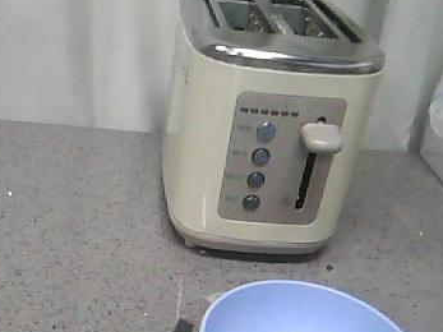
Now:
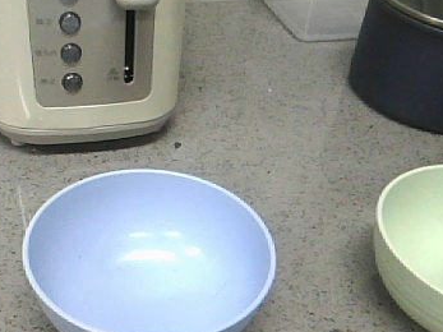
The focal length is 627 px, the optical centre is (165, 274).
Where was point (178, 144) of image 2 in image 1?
[330, 267]
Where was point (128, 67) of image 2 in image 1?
[300, 196]
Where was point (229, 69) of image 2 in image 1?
[382, 210]
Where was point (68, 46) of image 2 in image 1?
[254, 174]
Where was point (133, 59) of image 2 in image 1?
[306, 191]
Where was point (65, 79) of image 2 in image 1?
[246, 199]
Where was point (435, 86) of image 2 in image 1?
out of view
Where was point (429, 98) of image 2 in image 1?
out of view
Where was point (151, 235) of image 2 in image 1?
out of view
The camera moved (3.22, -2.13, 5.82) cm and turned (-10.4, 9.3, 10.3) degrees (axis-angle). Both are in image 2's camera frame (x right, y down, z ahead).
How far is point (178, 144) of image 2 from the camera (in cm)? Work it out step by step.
Same point in image 1: (330, 267)
Lens distortion: small
With the camera's turn undone = (330, 267) rotated by (10.4, -9.3, -10.3) degrees = (213, 133)
Parallax in x = 213 - 178 = 35 px
Pixels from centre = 213 - 165 = 48 px
Depth = (focal length · move right - pixels from centre · move ahead) / parallax = (627 · 3.22 - 48 · 5.82) / 35 = (2018.94 - 279.36) / 35 = 1739.58 / 35 = 49.7 cm
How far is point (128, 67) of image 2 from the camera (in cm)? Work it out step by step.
Same point in image 1: (300, 196)
Lens distortion: small
With the camera's turn undone = (300, 196) rotated by (10.4, -9.3, -10.3) degrees = (173, 65)
Parallax in x = 173 - 128 = 45 px
Pixels from centre = 173 - 165 = 8 px
Depth = (focal length · move right - pixels from centre · move ahead) / parallax = (627 · 3.22 - 8 · 5.82) / 45 = (2018.94 - 46.56) / 45 = 1972.38 / 45 = 43.8 cm
